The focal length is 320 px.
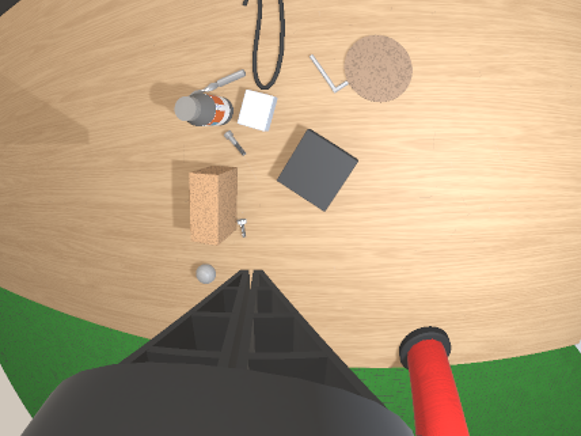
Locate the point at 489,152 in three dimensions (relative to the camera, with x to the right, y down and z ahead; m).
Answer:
(0.284, -0.085, 0.384)

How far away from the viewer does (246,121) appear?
414 millimetres

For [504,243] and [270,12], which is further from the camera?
[504,243]

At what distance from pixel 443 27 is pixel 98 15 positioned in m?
0.593

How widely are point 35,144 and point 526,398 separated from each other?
2616 mm

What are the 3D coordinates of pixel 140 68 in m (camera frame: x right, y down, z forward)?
(-0.249, -0.247, 0.446)

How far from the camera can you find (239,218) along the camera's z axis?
0.484 meters

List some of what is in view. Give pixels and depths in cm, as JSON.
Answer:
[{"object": "box", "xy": [316, 170], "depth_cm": 40.8}, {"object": "coaster", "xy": [378, 68], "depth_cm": 38.1}, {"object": "hex key", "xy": [326, 78], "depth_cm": 39.6}, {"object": "bolt", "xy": [235, 143], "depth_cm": 44.2}, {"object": "bottle", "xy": [204, 110], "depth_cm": 36.0}, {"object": "block", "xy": [257, 110], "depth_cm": 40.7}]

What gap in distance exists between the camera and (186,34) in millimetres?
416

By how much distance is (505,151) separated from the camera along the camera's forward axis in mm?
378

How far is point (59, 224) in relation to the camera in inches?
22.97

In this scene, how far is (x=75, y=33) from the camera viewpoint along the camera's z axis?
0.448m

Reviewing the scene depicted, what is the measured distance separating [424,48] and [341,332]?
45.2 centimetres

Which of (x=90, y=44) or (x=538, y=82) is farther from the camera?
(x=90, y=44)

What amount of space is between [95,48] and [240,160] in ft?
1.201

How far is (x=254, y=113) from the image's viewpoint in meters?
0.409

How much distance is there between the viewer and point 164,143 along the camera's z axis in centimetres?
47.5
